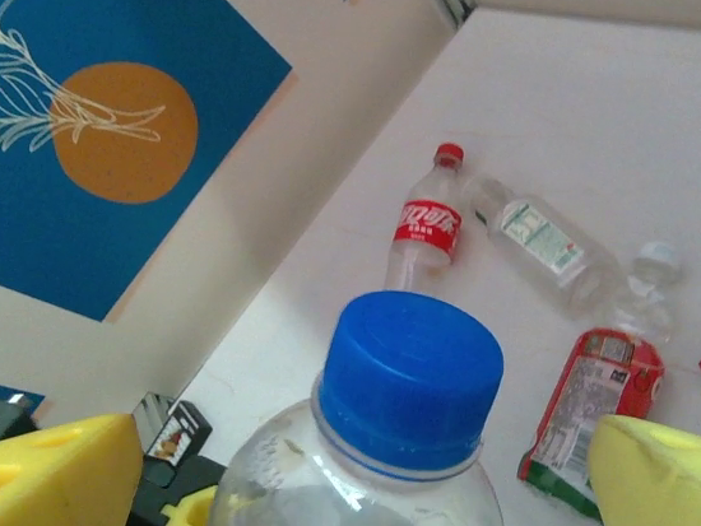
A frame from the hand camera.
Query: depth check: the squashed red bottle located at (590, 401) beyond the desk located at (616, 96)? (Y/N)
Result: N
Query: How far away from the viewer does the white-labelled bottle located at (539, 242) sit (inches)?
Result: about 16.0 inches
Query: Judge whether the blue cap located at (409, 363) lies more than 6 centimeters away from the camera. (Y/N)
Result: Y
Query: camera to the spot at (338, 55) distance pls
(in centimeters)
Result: about 66.3 centimeters
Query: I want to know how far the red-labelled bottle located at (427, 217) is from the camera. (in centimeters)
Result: about 49.0 centimeters
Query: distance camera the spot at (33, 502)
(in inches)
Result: about 2.6 inches
